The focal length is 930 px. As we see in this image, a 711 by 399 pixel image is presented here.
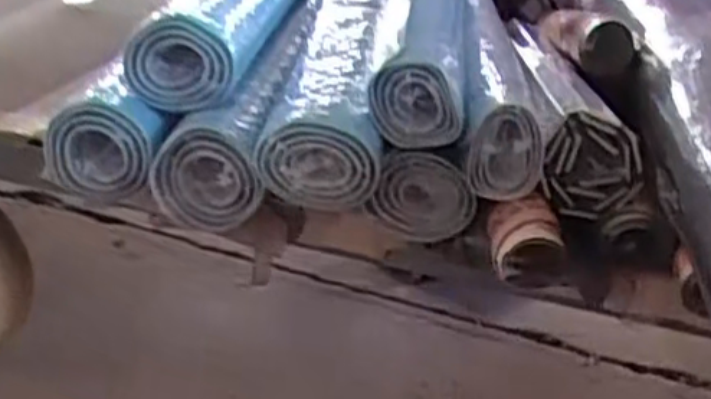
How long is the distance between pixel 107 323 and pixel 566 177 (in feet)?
2.268

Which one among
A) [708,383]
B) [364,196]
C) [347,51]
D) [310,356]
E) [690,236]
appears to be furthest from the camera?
[708,383]

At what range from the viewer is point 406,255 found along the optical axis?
0.750m

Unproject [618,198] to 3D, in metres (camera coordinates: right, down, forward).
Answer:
(0.190, -0.001, 0.692)

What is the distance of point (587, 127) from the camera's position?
2.235 ft

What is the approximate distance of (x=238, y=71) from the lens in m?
0.707

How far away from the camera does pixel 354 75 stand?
2.348ft

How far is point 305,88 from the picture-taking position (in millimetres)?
701

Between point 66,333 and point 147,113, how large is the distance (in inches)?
22.21

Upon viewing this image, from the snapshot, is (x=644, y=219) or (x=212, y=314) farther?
(x=212, y=314)

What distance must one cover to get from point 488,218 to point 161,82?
262mm

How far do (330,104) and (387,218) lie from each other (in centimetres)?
10.8

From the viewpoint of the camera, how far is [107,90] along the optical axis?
688mm

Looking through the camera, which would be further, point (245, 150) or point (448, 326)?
point (448, 326)

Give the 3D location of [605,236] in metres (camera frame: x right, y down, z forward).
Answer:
(0.183, 0.028, 0.700)

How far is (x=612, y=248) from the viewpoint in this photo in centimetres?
70.0

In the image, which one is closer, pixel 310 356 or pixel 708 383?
pixel 310 356

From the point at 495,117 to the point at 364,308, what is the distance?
59.1cm

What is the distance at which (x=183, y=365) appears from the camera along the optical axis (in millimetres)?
1169

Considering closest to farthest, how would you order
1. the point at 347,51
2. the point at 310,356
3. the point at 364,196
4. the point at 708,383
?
the point at 364,196 < the point at 347,51 < the point at 310,356 < the point at 708,383

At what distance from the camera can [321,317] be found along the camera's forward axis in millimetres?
1150

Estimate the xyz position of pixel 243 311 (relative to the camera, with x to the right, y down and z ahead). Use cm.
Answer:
(-14.0, 14.1, 116.2)

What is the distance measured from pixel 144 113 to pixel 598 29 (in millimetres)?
400
